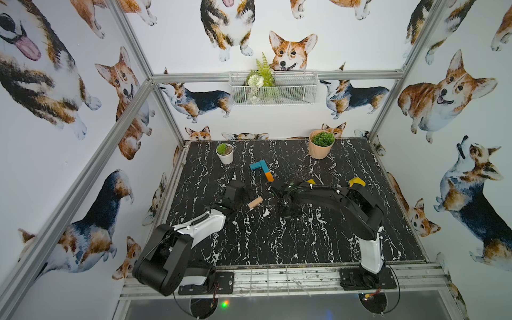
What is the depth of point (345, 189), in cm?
55.9
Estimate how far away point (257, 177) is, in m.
1.068
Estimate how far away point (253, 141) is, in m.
1.253
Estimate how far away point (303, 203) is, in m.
0.655
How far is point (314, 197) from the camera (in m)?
0.603
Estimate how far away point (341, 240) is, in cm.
85.5
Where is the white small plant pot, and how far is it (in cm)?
(225, 151), 106.9 cm
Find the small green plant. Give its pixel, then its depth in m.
(221, 150), 1.060 m
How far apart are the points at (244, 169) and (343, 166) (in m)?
0.553
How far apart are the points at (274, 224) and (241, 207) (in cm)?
18.0
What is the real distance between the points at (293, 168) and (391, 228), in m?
0.531
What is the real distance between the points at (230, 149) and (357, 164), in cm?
71.4
